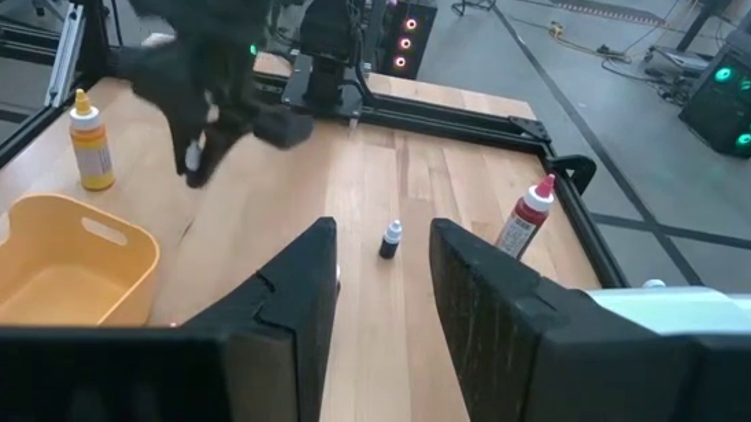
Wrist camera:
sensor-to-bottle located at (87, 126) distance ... 0.46 meters
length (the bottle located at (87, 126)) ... 0.11 meters
